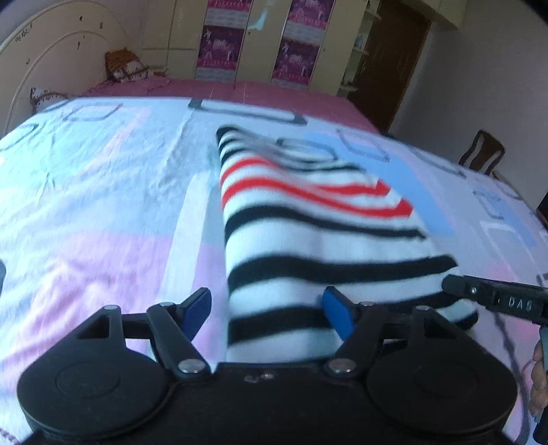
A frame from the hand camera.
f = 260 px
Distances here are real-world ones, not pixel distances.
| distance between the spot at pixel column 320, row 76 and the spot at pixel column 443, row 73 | 1.69 m |
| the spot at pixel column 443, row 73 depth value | 2.14 m |
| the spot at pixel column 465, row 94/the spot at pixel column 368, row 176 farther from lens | the spot at pixel column 465, row 94 |
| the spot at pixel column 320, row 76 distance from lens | 2.22 m |
